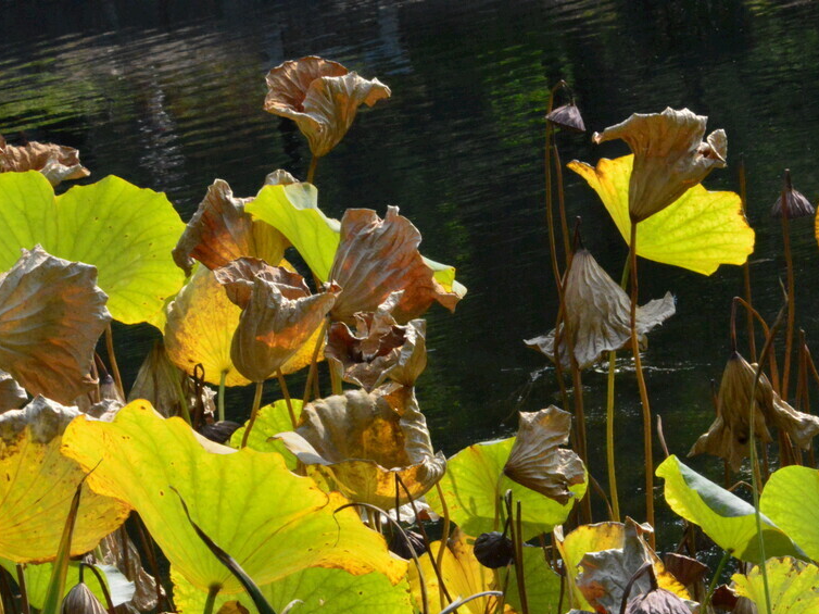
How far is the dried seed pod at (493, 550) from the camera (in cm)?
572.5
